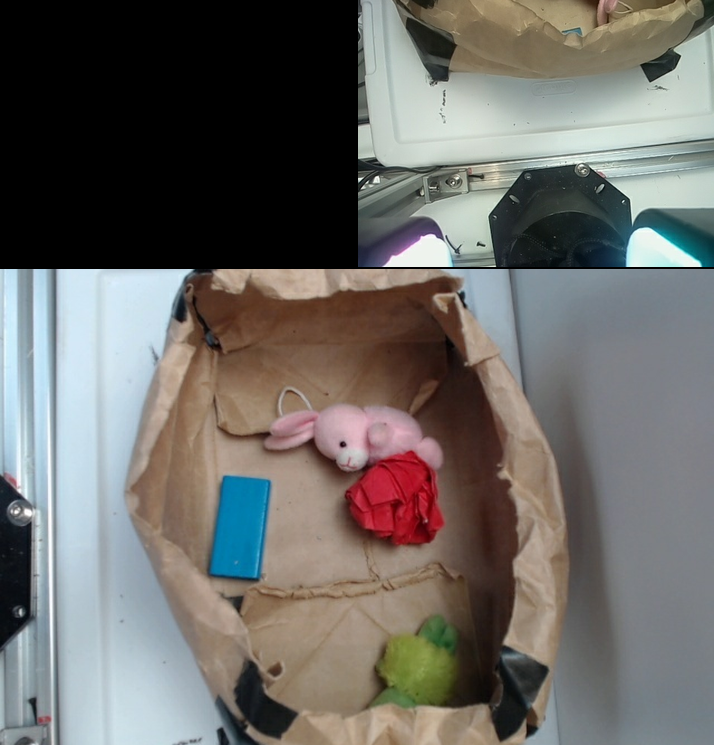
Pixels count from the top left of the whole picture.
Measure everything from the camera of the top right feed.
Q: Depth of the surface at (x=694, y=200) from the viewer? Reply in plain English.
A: The estimated depth of the surface at (x=694, y=200) from the camera is 28 cm.
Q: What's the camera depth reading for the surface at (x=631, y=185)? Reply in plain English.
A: The range from the camera to the surface at (x=631, y=185) is 28 cm.
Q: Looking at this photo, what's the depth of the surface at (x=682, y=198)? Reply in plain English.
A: From the viewpoint of this photo, the surface at (x=682, y=198) is 28 cm away.
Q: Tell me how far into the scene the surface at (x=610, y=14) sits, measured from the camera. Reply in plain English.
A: The surface at (x=610, y=14) lies at roughly 26 cm from the camera.
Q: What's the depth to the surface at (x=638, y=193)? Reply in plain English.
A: The camera sees the surface at (x=638, y=193) at a depth of 28 cm.
